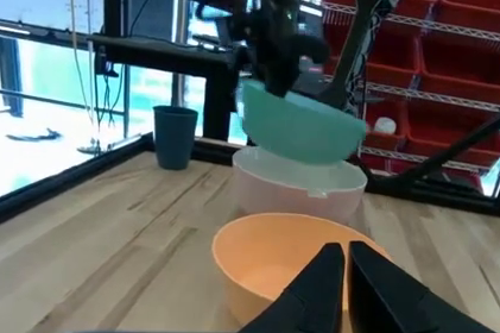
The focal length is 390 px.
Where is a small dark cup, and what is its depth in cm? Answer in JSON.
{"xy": [172, 136], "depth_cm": 68.3}
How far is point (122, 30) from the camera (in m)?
1.169
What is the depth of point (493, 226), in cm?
72.6
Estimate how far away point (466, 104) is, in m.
2.046
